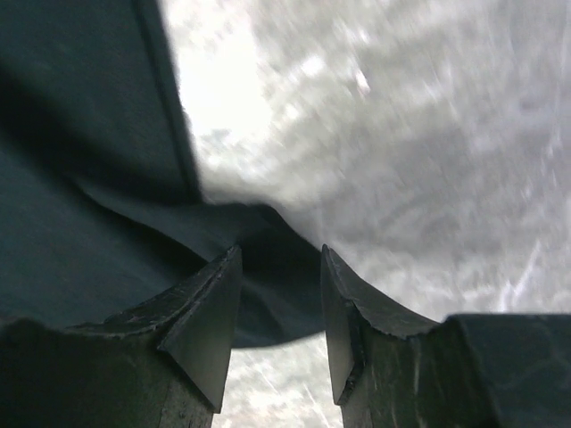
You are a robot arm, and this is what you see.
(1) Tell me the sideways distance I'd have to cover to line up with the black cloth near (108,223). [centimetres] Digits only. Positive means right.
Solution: -8.7
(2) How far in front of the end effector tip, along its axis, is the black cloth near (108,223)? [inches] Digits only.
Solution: 1.0
